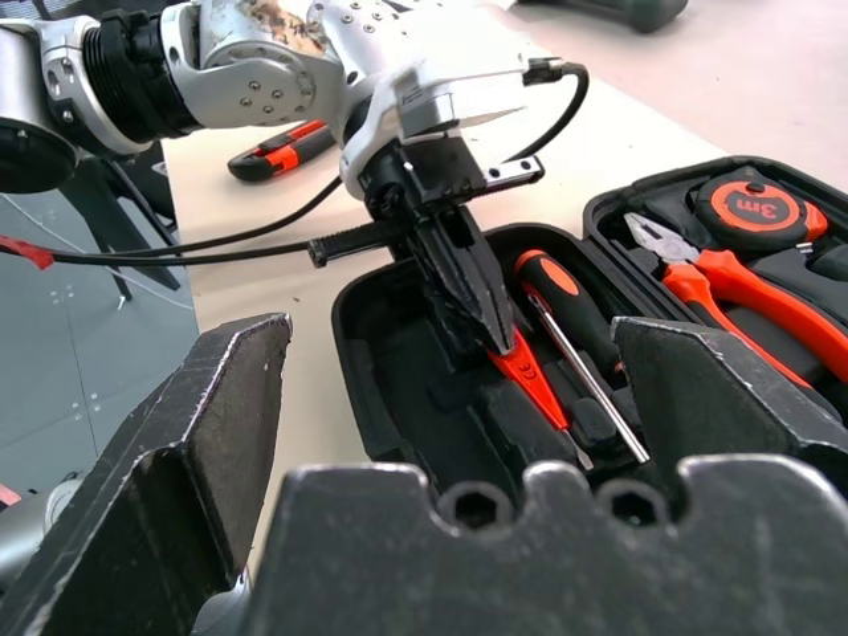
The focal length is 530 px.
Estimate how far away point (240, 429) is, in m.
0.073
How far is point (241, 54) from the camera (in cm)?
24.3
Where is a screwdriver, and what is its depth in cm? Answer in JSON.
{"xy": [543, 277], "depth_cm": 26.3}
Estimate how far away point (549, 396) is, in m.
0.220
